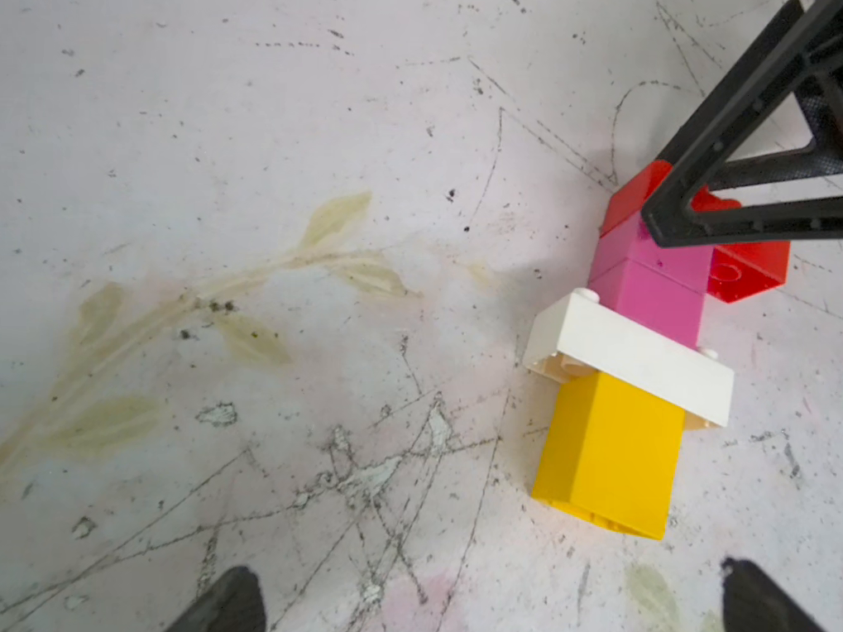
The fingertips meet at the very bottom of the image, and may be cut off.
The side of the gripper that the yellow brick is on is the right.
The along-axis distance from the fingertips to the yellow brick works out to 6.5 centimeters.
